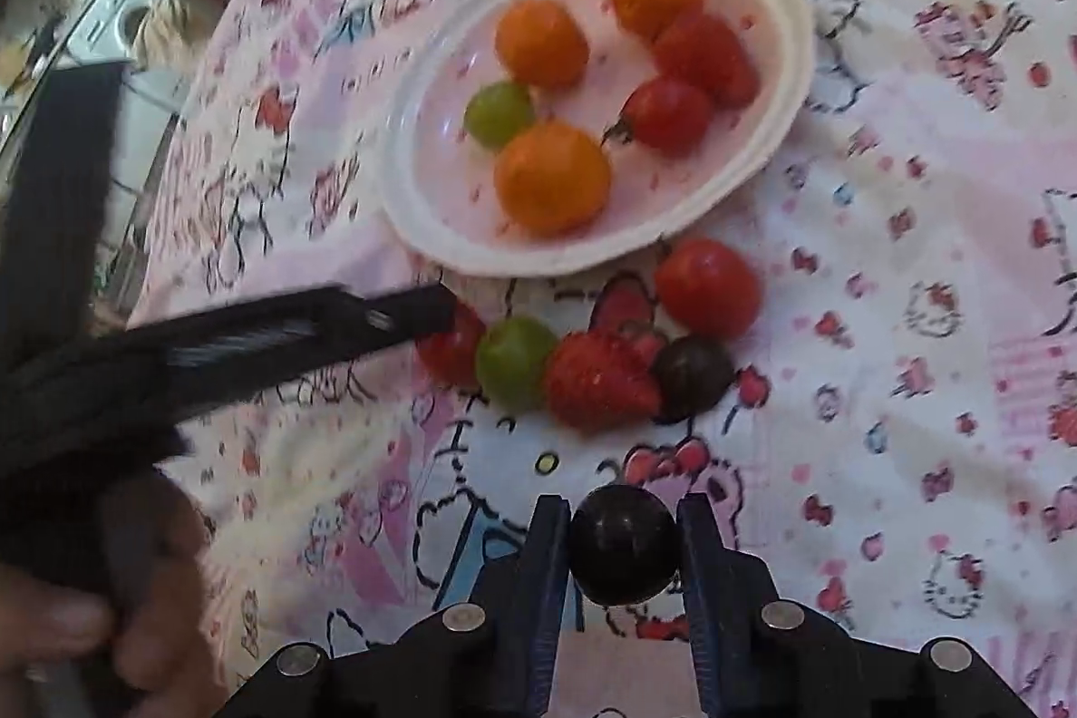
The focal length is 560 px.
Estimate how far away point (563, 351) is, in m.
0.169
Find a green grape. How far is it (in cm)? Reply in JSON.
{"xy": [515, 364], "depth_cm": 18.0}
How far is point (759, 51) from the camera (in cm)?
19.5
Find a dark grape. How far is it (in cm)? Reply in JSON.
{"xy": [624, 557], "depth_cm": 10.8}
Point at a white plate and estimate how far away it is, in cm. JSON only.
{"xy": [773, 130], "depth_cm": 17.0}
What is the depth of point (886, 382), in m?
0.150
